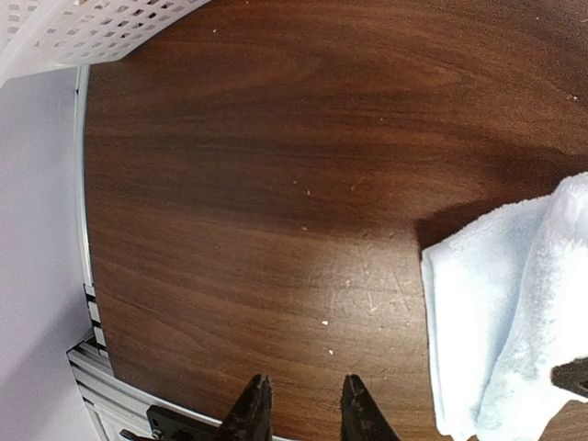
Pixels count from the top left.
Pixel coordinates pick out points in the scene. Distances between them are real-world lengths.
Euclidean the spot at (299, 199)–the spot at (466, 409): 0.170 meters
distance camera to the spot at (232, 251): 0.185 meters
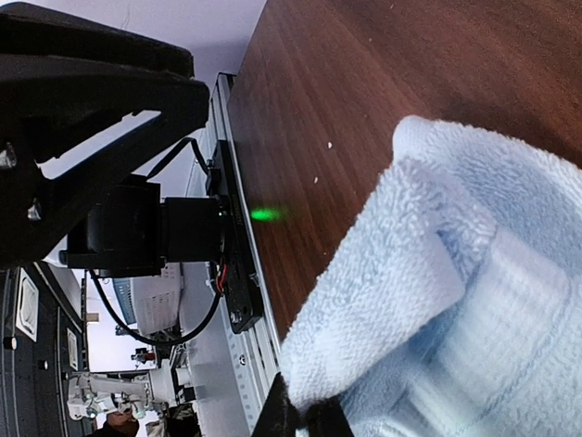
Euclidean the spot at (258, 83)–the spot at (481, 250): 0.253 meters
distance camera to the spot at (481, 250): 0.056 meters
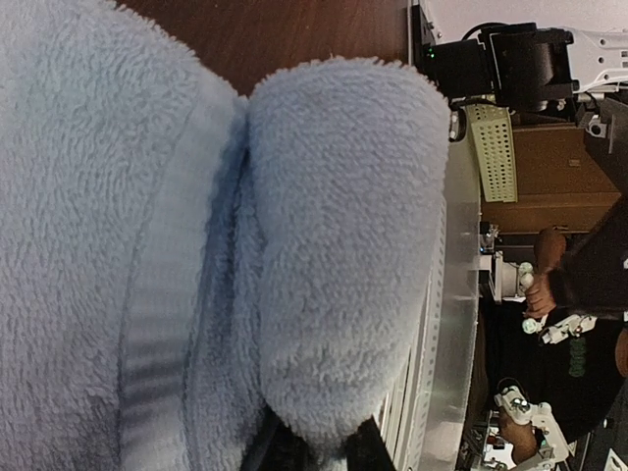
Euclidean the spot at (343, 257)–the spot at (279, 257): 0.015 meters
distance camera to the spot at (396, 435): 0.234 meters
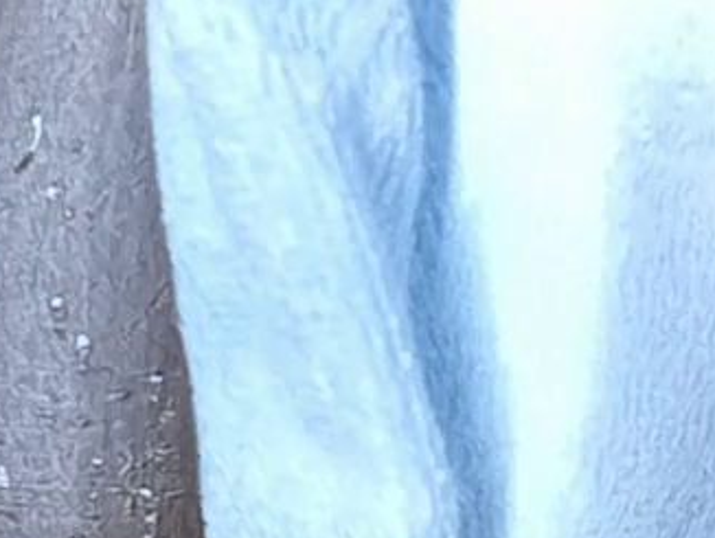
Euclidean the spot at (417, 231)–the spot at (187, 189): 0.026 meters
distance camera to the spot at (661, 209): 0.086 meters
